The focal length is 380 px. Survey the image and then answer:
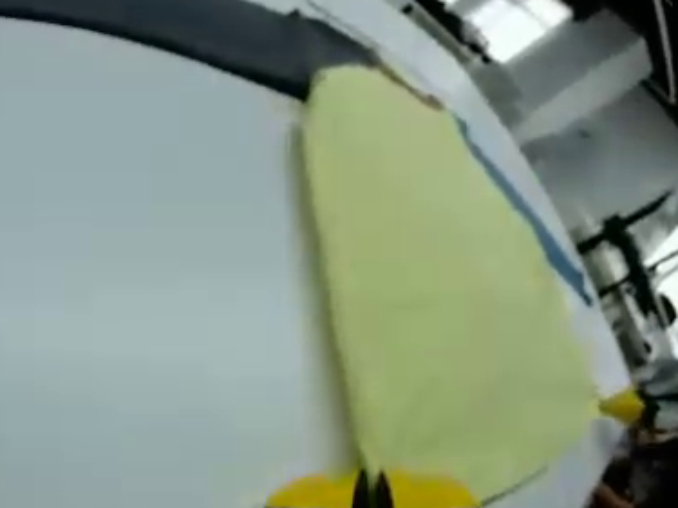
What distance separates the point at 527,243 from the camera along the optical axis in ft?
1.262

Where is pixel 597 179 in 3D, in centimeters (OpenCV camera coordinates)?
(313.9, -103.7, 391.6)

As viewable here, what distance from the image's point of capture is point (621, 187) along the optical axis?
370.0 centimetres

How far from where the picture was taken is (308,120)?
0.207 metres

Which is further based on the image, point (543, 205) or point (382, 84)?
point (543, 205)

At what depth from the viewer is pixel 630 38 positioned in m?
2.815

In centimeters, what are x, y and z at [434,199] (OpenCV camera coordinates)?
(6.8, -4.0, 26.8)

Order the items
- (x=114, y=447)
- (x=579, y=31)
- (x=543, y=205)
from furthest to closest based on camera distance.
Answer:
(x=579, y=31) > (x=543, y=205) > (x=114, y=447)

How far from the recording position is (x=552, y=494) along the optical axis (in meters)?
0.183

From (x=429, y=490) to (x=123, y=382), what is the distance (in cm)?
8.8

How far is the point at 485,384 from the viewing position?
18.9 centimetres

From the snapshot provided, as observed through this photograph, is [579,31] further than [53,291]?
Yes

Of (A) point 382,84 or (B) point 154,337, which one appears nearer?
(B) point 154,337

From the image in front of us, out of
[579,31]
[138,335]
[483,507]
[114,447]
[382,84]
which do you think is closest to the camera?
[114,447]

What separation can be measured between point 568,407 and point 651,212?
3.035 ft

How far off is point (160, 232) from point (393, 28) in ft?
2.367

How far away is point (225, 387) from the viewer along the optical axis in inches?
3.99

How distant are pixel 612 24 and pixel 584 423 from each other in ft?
15.938

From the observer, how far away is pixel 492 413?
17.9 centimetres

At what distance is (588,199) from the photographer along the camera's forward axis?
397.0cm

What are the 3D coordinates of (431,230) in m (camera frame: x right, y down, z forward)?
(0.058, -0.016, 0.237)

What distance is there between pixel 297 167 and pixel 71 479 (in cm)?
16.0

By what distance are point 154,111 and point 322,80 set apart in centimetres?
13.8
